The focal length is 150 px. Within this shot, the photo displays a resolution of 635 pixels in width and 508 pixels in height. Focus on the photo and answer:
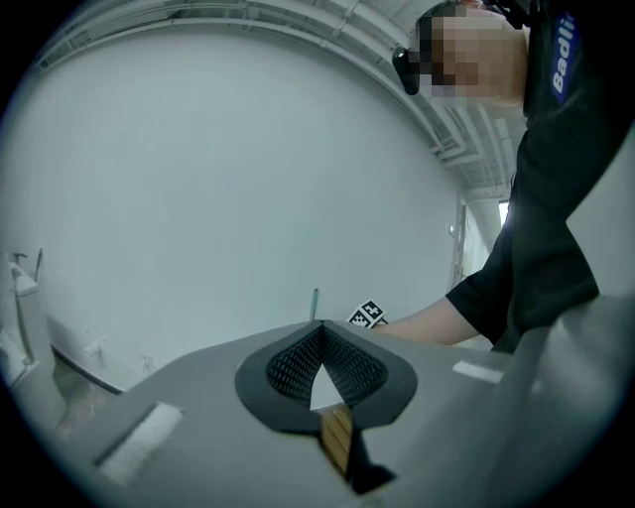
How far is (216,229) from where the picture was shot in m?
0.519

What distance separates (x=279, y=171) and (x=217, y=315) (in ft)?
2.224

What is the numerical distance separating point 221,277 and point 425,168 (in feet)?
5.541

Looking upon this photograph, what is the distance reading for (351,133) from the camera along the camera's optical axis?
0.753 meters

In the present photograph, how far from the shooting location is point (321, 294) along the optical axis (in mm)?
722

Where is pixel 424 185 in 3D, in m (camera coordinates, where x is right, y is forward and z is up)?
(0.899, 1.082, 0.536)

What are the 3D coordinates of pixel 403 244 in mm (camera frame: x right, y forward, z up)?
(581, 963, 17)

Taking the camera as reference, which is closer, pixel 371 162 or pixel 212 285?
pixel 212 285

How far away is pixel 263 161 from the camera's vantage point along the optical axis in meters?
0.578

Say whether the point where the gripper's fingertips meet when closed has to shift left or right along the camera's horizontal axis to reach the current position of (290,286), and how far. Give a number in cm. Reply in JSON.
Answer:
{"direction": "left", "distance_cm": 14.3}

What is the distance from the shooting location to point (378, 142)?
84.3cm

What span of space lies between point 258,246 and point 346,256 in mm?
436

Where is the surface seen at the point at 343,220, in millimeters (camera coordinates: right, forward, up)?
(122, 752, 135)

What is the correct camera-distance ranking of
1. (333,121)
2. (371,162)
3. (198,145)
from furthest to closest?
(371,162) → (333,121) → (198,145)

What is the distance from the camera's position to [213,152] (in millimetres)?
485

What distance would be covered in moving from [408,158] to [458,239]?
1305 millimetres

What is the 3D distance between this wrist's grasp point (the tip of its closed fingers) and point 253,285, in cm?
56.9

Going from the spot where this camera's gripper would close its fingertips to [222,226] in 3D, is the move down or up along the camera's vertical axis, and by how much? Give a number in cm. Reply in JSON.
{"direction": "up", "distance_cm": 13.4}

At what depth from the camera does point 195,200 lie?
47.5cm

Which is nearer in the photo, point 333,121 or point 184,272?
point 184,272

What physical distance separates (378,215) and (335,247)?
34.9cm

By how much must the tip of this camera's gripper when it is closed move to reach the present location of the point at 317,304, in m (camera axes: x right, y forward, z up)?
(-0.023, 0.602, -0.231)

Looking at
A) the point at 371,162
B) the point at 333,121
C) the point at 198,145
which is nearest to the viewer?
the point at 198,145

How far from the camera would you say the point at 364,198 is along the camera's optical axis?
2.635ft

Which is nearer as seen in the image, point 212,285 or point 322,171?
point 212,285

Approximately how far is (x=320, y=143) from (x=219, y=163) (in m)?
0.493

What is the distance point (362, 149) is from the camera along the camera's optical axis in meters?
0.789
